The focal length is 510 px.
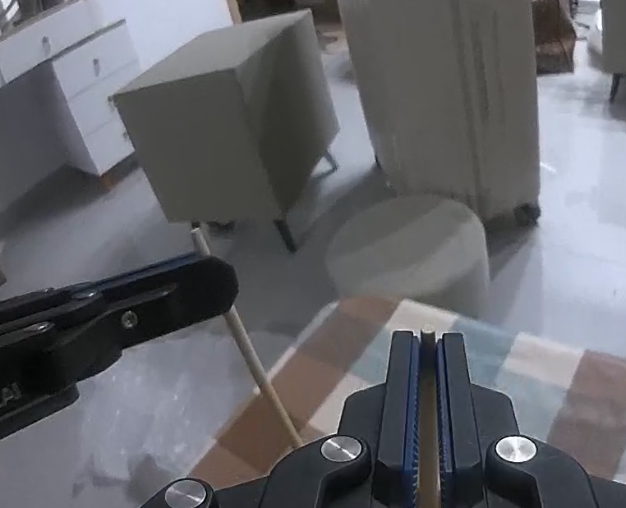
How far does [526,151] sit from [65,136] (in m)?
1.706

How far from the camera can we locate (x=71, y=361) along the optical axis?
0.104 m

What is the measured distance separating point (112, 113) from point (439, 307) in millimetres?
1484

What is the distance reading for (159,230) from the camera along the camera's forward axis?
4.927ft

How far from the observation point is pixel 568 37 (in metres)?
1.610

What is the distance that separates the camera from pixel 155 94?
1.017 meters

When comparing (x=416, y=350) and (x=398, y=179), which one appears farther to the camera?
(x=398, y=179)

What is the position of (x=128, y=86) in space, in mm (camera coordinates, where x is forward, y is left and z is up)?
(1067, 439, 367)

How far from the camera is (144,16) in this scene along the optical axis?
207.4cm

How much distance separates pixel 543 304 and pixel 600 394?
55.6 cm

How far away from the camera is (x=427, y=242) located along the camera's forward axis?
0.829 meters

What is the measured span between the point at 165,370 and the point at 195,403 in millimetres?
145

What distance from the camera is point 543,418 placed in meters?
0.363

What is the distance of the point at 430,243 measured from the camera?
0.827m

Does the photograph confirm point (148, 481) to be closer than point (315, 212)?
Yes

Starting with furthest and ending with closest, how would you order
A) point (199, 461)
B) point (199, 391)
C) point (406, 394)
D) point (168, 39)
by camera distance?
point (168, 39) > point (199, 391) > point (199, 461) > point (406, 394)

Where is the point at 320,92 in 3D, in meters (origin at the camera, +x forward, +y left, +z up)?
(1.287, -0.011, 0.421)

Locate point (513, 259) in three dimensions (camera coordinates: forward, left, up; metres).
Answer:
(0.993, -0.412, -0.015)

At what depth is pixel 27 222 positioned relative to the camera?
74.18 inches

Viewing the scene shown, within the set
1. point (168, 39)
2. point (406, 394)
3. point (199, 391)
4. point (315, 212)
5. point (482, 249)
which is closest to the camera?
point (406, 394)

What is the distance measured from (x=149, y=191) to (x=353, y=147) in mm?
747

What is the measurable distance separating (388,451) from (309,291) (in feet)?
3.309

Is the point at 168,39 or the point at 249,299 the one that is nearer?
the point at 249,299
